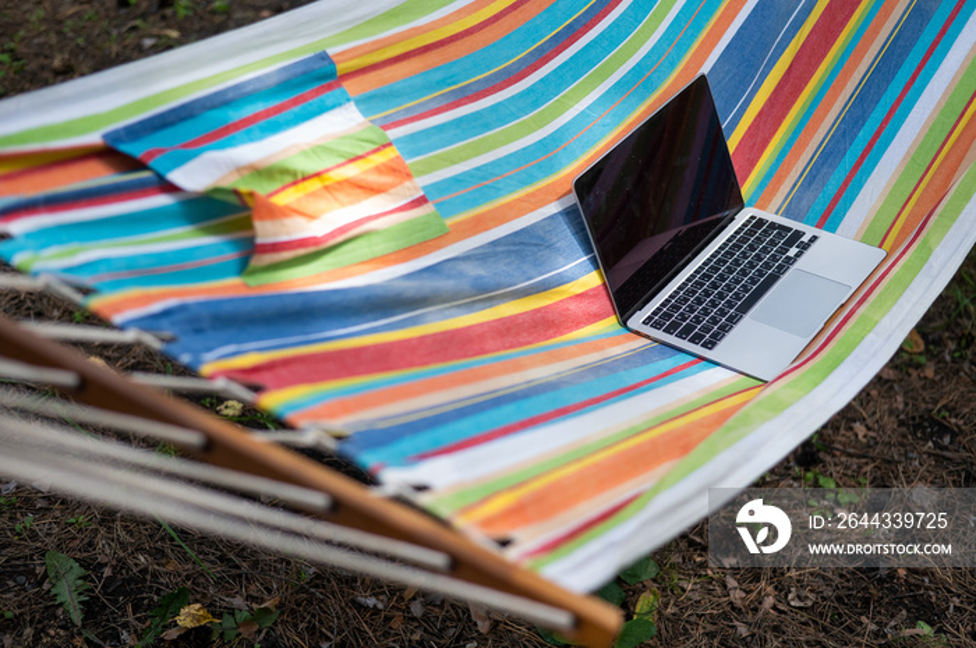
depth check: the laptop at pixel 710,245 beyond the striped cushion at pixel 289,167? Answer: Yes.
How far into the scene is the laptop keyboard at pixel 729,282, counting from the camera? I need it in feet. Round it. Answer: 5 ft.
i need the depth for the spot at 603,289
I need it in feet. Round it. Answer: 5 ft.
